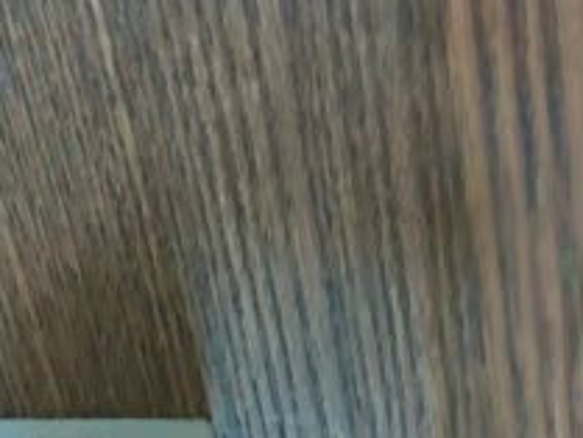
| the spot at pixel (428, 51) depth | 9.6 cm |
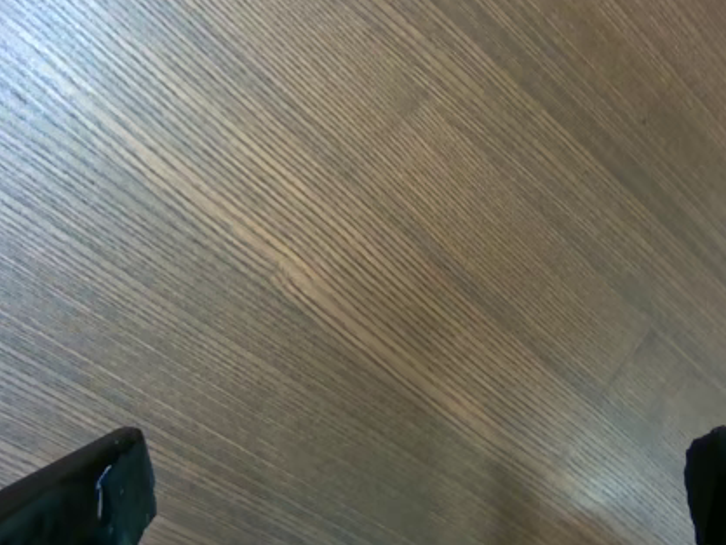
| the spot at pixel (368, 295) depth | 23.5 cm |
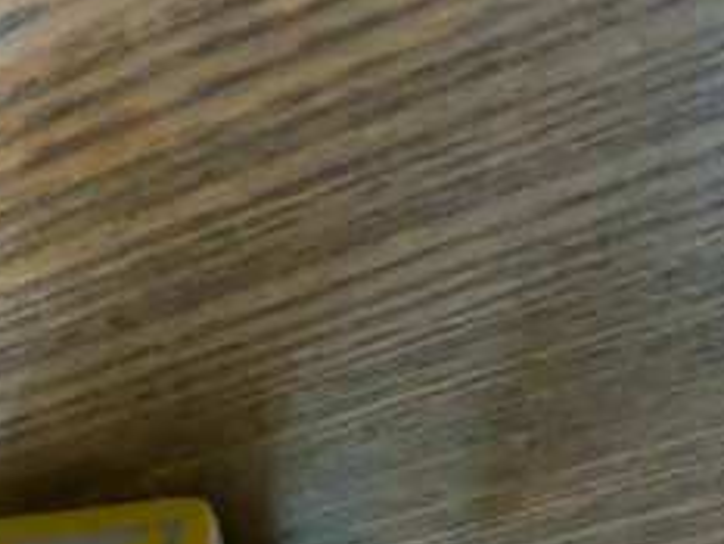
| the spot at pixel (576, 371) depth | 10.2 cm |
